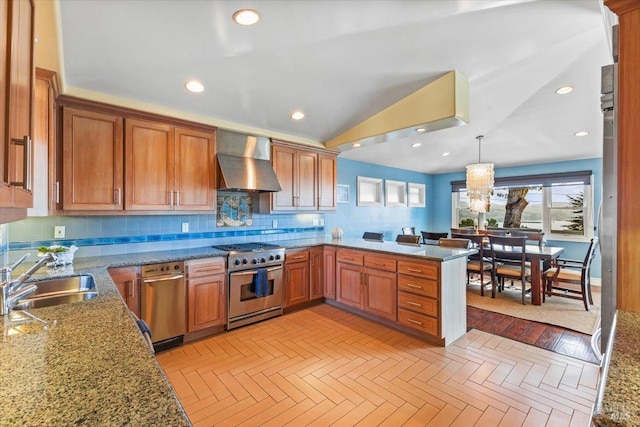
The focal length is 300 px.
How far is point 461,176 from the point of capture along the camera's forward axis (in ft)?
23.1

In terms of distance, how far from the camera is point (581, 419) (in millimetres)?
1922

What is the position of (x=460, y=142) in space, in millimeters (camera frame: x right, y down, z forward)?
(2444, -1235, 5227)

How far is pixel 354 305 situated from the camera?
371 cm

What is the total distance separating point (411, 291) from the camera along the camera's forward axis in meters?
3.10

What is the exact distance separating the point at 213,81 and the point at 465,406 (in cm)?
328

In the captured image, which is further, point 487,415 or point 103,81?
point 103,81

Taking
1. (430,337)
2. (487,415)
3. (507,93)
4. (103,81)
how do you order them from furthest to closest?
(507,93), (430,337), (103,81), (487,415)

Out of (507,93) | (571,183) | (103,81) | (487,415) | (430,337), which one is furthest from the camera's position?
(571,183)

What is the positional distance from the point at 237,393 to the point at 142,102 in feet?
9.01

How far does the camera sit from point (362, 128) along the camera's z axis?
3.95 m

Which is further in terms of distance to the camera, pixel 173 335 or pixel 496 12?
pixel 173 335

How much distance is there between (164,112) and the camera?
3059 millimetres

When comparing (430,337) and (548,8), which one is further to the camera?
(430,337)

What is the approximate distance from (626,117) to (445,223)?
660 cm

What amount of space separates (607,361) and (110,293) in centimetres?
218

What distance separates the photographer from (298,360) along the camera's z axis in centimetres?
268

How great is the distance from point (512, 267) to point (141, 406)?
507 cm

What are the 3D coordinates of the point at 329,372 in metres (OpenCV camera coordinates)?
(0.08, 1.31, 2.48)

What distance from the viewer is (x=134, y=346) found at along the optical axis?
3.49 feet

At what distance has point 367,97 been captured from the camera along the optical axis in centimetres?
330

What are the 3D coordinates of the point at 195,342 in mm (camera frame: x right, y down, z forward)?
(-1254, 1300, 3027)

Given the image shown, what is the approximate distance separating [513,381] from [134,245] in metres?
3.68
